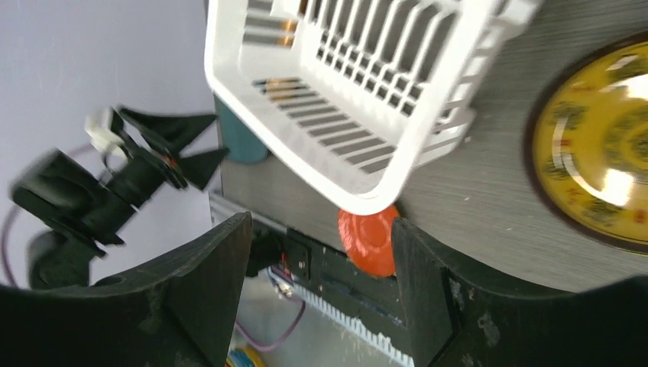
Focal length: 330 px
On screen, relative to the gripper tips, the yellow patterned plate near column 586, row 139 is higher.
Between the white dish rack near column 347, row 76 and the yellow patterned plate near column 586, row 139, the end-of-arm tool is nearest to the yellow patterned plate.
